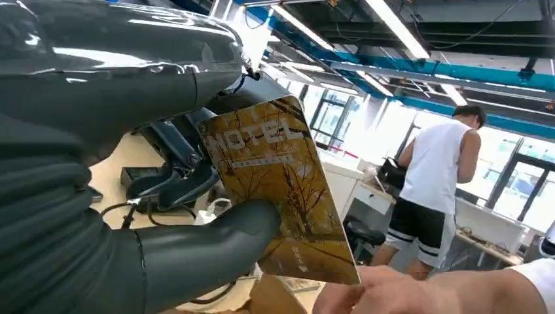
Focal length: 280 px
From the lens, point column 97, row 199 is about 0.560 m away.
